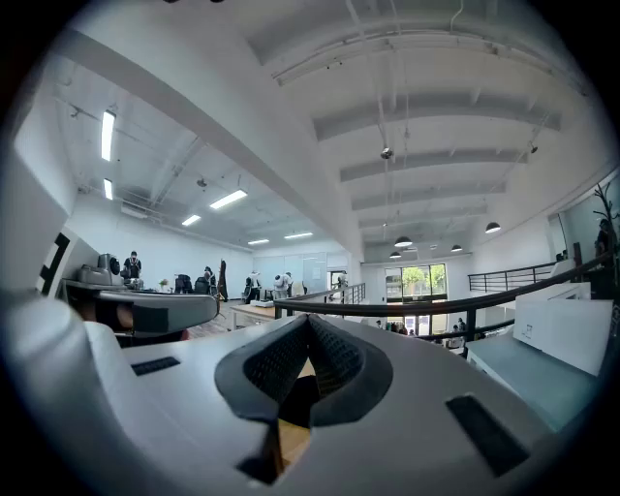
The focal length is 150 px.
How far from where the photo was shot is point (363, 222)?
5751 millimetres

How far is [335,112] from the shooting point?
1921mm

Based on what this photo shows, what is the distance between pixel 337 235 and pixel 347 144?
6.446ft

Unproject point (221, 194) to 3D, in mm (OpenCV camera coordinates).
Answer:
(-2751, -1586, 4038)

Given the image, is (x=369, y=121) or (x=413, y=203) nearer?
(x=369, y=121)

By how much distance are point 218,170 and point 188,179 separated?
1069 millimetres

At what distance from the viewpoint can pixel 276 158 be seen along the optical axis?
1.337 meters

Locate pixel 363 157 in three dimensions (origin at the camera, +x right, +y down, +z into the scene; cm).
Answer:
(121.7, -197.7, 291.1)

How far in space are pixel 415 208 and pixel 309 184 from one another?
14.724 ft

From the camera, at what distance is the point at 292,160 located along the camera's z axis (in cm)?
160.8

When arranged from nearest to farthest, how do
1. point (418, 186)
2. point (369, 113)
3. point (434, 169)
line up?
1. point (369, 113)
2. point (434, 169)
3. point (418, 186)

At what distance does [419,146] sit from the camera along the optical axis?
7.769 feet

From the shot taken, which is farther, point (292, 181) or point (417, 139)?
point (417, 139)

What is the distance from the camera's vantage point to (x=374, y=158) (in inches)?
114.15

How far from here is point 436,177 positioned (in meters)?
3.078

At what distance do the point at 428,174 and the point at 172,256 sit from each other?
8596mm

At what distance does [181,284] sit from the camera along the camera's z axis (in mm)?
4081

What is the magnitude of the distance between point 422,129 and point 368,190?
2.227 m

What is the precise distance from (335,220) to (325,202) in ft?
2.075

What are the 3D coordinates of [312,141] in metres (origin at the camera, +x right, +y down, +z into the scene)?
(0.046, -1.761, 2.201)

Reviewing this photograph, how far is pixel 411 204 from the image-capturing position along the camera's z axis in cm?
424.5

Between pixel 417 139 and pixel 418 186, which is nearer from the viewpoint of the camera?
pixel 417 139

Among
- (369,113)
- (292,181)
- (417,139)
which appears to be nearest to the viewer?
(292,181)
